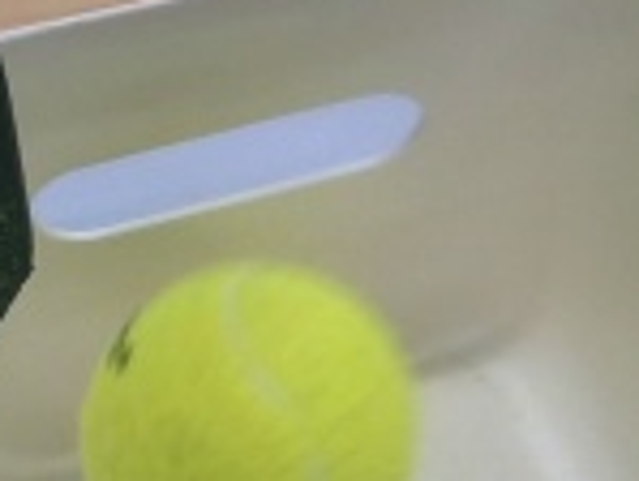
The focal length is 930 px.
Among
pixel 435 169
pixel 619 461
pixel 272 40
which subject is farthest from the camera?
pixel 619 461

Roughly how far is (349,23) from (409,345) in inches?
4.93

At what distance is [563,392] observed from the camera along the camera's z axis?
26.5cm

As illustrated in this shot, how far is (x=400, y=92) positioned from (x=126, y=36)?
0.061 meters

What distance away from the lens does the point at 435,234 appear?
0.791 feet

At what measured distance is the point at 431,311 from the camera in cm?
26.7

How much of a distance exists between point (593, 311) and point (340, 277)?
68mm

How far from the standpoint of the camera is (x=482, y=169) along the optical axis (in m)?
0.223

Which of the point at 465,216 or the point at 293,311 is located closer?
the point at 293,311

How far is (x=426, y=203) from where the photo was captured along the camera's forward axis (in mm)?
230

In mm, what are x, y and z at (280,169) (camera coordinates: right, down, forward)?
(-12, -24, 313)

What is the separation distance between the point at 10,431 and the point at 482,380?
0.131 m

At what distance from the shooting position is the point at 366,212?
0.747ft

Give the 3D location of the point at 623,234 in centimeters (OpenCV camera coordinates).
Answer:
(7.3, -0.2, 21.8)

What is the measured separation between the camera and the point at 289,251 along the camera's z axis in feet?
0.759

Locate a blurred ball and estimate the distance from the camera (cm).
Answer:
(246,435), 18.6 cm

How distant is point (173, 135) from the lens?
0.185m

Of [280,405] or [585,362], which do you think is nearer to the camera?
[280,405]
